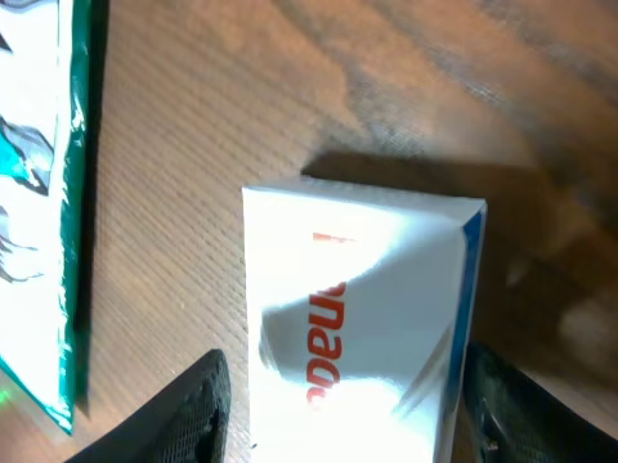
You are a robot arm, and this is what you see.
<question>If the packet seen at (10, 44) were pushed farther away from the gripper in the camera view, which side of the gripper would it end up on, left or right?</question>
<answer>left</answer>
<question>Which way should the camera pan to push the packet seen at (10, 44) further from the centre of the view, left or right?</question>
<answer>right</answer>
